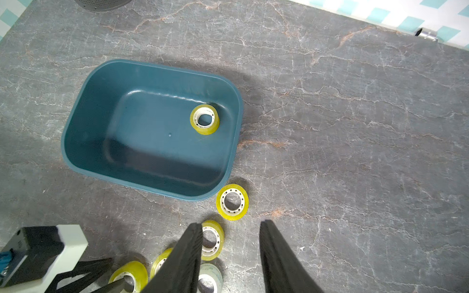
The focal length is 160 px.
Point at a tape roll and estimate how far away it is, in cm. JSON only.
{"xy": [206, 109], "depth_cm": 27.8}
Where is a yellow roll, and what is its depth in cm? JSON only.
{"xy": [134, 270], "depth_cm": 23.3}
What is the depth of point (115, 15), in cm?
36.3
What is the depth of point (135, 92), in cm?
30.9
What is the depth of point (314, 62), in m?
0.304
